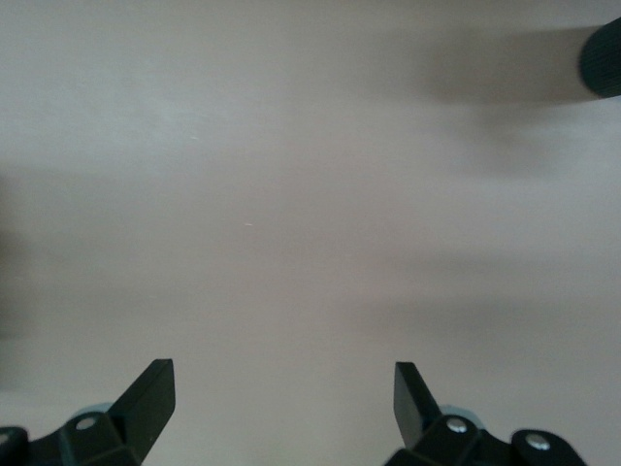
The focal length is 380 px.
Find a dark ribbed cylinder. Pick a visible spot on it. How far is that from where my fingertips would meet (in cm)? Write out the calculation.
Where the fingertips would meet: at (288, 371), depth ≈ 16.4 cm
Dark ribbed cylinder: at (600, 57), depth ≈ 47.6 cm
Forward = object depth - fingertip depth = 47.6 - 16.4 = 31.2 cm
Right of the fingertips ≈ 37.8 cm
Down from the fingertips ≈ -28.5 cm
Straight-line distance = √(forward² + right² + down²) = √(31.2² + 37.8² + (-28.5)²) = 56.7 cm
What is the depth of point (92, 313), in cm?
58.9
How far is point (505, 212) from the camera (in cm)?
55.3
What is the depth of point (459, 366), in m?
0.597
